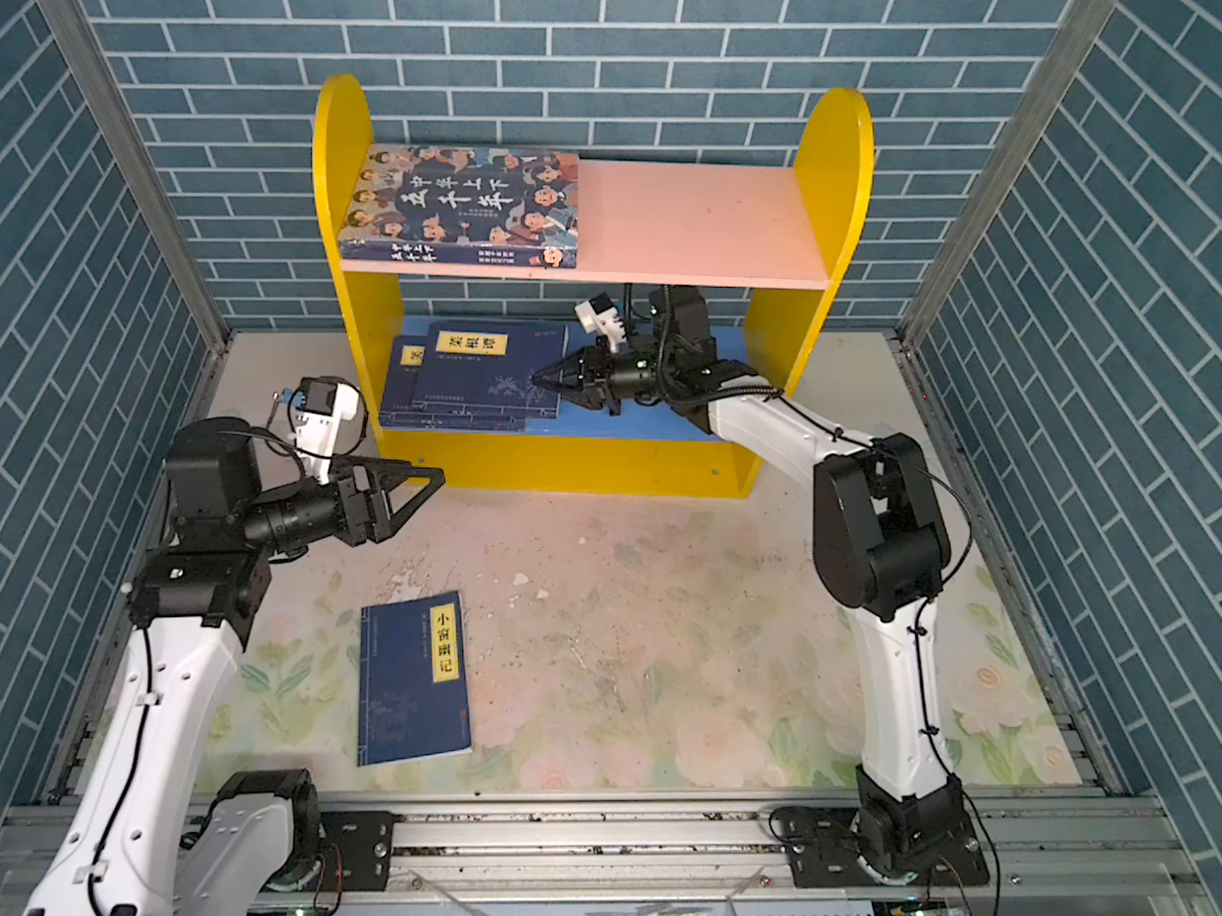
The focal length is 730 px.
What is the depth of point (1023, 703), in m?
0.856
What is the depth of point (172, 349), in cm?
116.3
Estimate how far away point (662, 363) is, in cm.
82.1
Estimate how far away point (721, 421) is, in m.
0.755
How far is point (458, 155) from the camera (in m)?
0.813
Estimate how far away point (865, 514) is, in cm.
58.8
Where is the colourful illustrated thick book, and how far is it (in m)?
(431, 205), 0.759 m
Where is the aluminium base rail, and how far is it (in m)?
(407, 875), 0.737 m
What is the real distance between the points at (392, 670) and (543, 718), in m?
0.190
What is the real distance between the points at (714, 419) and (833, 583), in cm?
20.9
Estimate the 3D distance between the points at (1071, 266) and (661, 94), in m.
0.561
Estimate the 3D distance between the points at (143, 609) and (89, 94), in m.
0.743
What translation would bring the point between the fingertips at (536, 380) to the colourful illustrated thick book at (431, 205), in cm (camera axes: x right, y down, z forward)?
-10.9, -17.8, -16.6
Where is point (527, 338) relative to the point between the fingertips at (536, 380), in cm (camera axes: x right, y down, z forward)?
-1.2, -5.5, 2.5
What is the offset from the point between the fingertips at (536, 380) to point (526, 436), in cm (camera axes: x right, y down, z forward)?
-1.3, 7.2, 0.8
